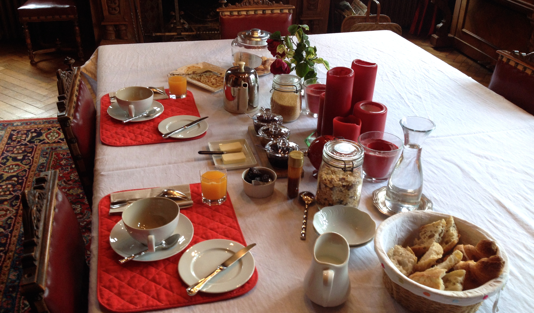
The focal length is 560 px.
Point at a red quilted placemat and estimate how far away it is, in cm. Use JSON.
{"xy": [145, 127], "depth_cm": 165.5}
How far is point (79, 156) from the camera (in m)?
1.581
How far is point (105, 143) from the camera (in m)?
1.555
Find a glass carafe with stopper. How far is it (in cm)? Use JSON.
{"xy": [409, 166], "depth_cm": 129.0}
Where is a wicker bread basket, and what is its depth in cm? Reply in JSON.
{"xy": [423, 293], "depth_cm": 100.1}
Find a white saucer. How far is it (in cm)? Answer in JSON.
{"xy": [135, 246], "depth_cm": 119.5}
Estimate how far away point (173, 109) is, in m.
1.779
